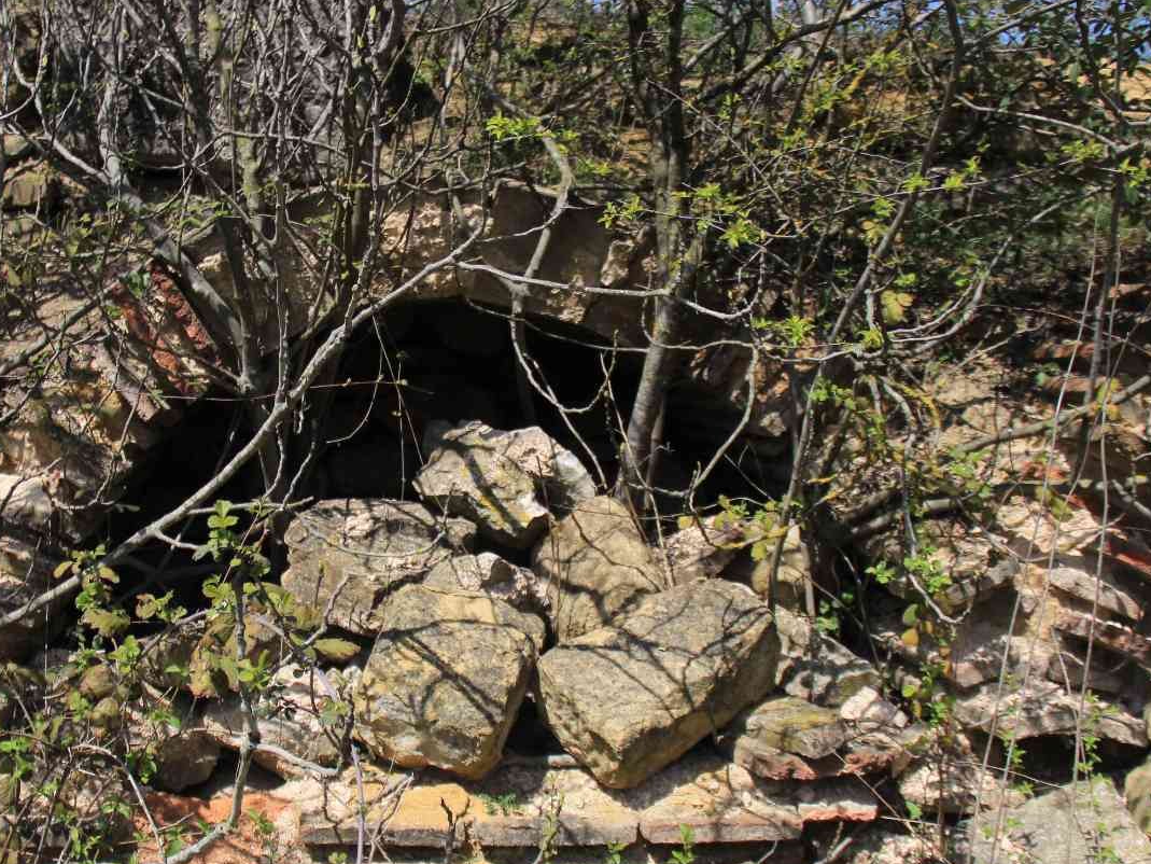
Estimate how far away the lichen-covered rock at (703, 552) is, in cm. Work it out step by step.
Opposite edges: (661, 552), (746, 536)
Actual span ≈ 32.2 cm
Apparent span = √((746 - 661)² + (552 - 536)²) = 86 px
Focal length ≈ 1300 px
Depth = focal length · actual span / apparent span = 1300 · 32.2 / 86 = 486.7 cm
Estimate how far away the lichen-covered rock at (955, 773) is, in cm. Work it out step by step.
Opposite edges: (897, 783), (1011, 783)
Actual span ≈ 38.9 cm
Apparent span = 1011 - 897 = 114 px
Depth = focal length · actual span / apparent span = 1300 · 38.9 / 114 = 443.6 cm
